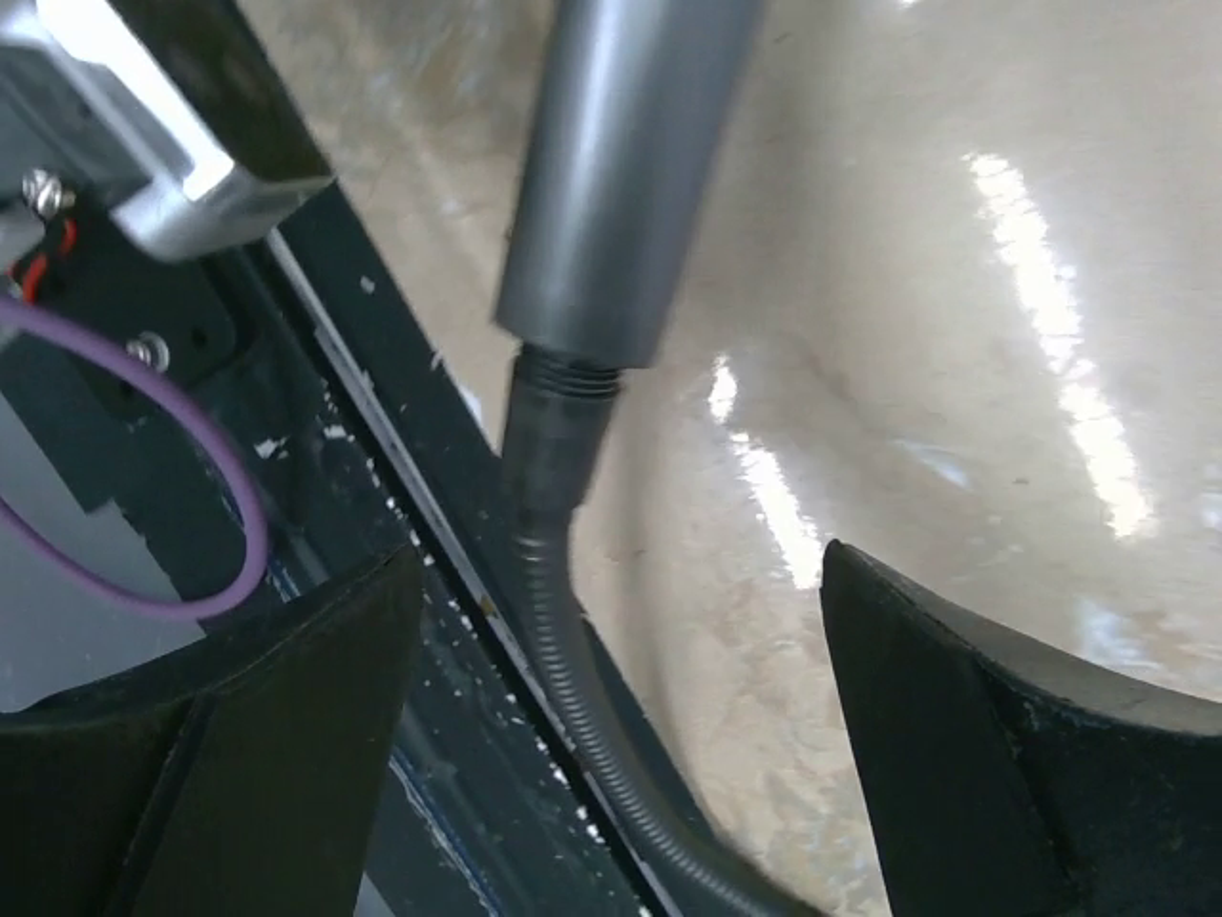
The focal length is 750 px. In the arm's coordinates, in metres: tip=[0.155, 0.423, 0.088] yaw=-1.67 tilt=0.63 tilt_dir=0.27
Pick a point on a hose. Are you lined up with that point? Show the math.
Hose: pixel (562, 400)
Where the gripper would land, going straight down: (690, 456)
Error right in the image ≈ -0.008 m
Error up in the image ≈ 0.033 m
Image right, in the arm's axes = (cos(yaw), sin(yaw)) = (cos(-1.67), sin(-1.67)) = (-0.099, -0.995)
Image up, in the arm's axes = (-sin(yaw), cos(yaw)) = (0.995, -0.099)
Move = error right × image right + error up × image up = -0.008 × (-0.099, -0.995) + 0.033 × (0.995, -0.099) = (0.034, 0.005) m
New position = tip + move = (0.155, 0.423) + (0.034, 0.005) = (0.189, 0.428) m
Length of the move = √(0.034² + 0.005²) = 0.034 m
Lined up (within 0.02 m)? 0.034 ≥ 0.02, so no
